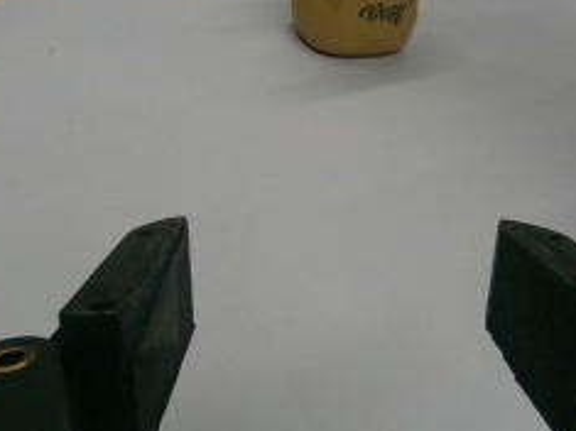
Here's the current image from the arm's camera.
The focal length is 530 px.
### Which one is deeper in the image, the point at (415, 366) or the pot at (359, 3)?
the pot at (359, 3)

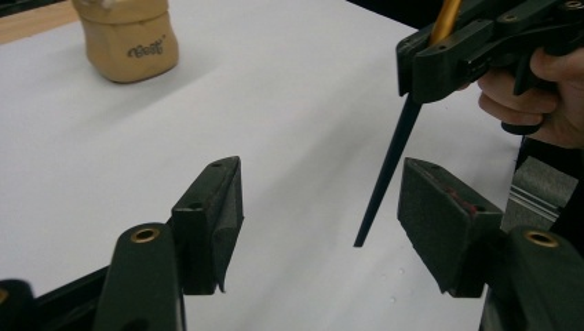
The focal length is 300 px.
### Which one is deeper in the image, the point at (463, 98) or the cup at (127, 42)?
the point at (463, 98)

